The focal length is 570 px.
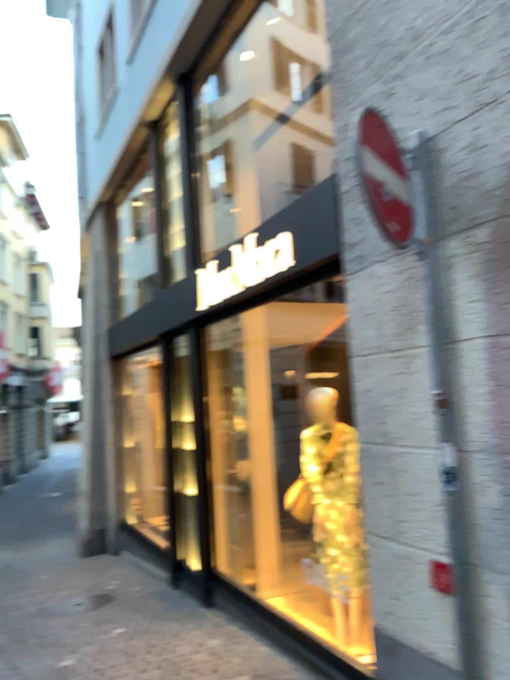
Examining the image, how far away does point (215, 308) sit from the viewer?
4.53 meters

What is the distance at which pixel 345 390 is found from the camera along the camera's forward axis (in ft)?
14.0

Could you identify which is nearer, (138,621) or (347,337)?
(347,337)

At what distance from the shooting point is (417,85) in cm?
247

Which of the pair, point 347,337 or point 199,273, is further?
point 199,273

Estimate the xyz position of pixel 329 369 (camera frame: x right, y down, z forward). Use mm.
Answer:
(584, 283, 4422)

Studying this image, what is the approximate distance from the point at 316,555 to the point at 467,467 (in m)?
2.34

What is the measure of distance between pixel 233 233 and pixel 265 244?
1067 mm

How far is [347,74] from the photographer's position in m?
2.93

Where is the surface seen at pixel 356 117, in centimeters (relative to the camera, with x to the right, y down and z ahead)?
(51, -107, 284)

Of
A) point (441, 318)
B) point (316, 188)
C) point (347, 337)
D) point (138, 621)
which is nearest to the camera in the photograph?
point (441, 318)

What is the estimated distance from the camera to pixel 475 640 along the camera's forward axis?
2.22m

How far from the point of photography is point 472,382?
2.21m

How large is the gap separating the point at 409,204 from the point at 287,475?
2.89 metres

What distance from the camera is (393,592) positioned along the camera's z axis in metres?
2.65

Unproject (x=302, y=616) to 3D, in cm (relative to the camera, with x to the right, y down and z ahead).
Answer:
(36, 206, 416)

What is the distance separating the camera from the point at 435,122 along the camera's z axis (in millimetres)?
2371

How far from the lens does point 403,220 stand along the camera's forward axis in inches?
91.5

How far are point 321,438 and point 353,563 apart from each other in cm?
157

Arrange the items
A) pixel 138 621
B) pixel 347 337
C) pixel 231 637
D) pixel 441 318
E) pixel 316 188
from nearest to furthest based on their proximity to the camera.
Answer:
pixel 441 318
pixel 347 337
pixel 316 188
pixel 231 637
pixel 138 621

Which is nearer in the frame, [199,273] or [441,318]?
[441,318]

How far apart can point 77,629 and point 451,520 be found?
3614mm

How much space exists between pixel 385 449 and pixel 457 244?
1010 millimetres
